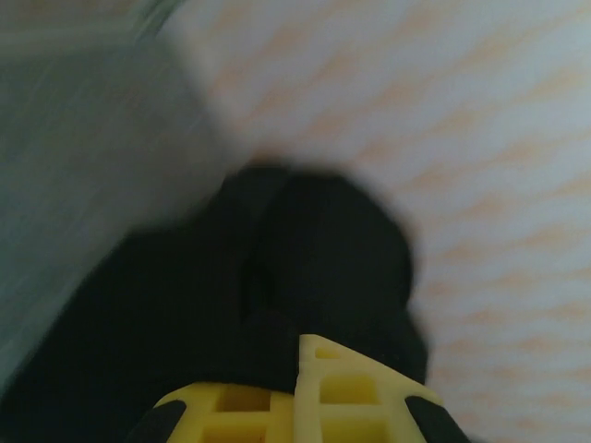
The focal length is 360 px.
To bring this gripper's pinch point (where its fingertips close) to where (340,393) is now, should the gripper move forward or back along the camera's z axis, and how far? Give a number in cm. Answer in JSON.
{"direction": "back", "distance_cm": 2.1}

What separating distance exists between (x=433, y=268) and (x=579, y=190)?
0.241 meters

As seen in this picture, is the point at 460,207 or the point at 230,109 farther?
the point at 230,109

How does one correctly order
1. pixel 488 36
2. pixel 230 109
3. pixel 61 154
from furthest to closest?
1. pixel 230 109
2. pixel 488 36
3. pixel 61 154

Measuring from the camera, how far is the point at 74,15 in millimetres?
458

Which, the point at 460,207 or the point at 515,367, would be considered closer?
the point at 460,207

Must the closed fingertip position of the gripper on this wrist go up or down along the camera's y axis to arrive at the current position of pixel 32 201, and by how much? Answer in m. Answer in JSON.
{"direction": "up", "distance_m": 0.056}

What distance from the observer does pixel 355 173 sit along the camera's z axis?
0.608 m

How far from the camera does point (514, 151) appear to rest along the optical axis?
49.4 cm

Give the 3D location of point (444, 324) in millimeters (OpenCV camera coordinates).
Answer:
(294, 195, 691)

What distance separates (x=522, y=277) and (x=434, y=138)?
272mm

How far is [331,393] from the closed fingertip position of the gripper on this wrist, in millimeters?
23

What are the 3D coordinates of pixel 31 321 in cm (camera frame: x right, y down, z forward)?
(-24.7, 9.5, 34.2)

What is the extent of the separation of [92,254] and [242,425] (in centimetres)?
40.4

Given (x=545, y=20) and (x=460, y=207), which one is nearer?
(x=545, y=20)

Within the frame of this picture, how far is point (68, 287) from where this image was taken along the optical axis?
37.5 centimetres

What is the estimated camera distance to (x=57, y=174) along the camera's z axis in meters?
0.392

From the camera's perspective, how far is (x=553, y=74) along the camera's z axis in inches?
17.10

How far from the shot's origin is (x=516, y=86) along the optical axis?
0.456m

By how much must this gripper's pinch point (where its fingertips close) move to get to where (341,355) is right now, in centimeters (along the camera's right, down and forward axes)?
(1.0, -0.5, -1.2)

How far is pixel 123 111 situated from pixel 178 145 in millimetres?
88

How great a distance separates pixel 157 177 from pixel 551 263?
1.957 ft

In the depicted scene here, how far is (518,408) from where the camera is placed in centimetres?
72.3

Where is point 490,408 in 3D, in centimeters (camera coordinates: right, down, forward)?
(41.9, 39.0, 75.4)

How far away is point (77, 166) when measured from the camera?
410 mm

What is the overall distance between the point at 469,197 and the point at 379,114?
18.6 cm

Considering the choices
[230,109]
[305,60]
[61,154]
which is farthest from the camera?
[230,109]
